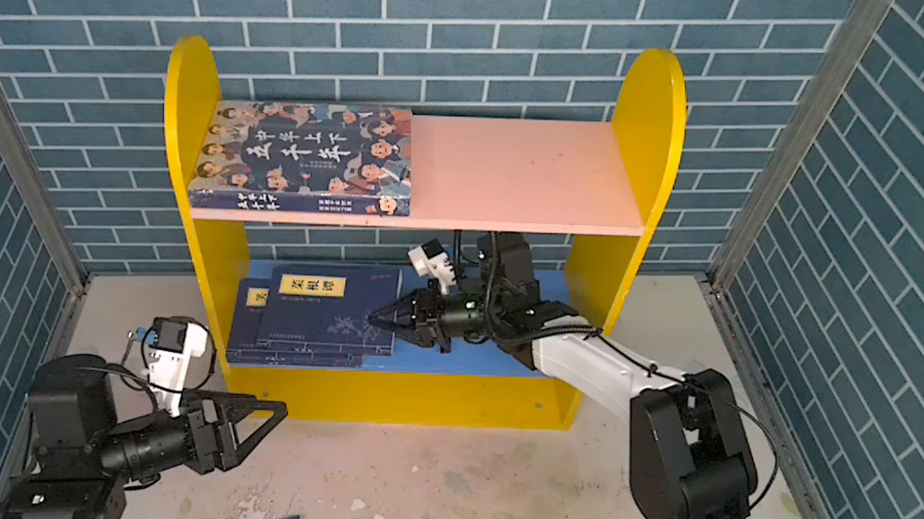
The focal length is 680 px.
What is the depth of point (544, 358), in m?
0.755
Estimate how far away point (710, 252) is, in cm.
125.6
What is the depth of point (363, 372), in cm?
93.2
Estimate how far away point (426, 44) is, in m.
0.952
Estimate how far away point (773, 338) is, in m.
1.137
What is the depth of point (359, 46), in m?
0.951
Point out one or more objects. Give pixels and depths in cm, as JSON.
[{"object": "colourful illustrated thick book", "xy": [275, 157], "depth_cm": 75.9}]
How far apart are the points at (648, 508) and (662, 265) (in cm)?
78.4
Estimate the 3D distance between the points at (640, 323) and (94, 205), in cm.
97.7
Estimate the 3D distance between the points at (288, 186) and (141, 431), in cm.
29.5
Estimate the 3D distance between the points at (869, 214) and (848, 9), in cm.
27.8
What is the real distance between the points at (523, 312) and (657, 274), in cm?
60.3
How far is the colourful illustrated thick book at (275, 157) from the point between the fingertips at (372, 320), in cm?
26.7
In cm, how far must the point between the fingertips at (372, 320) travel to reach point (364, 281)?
6.1
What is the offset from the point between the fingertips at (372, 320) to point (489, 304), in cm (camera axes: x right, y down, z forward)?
14.2, -1.6, -10.4
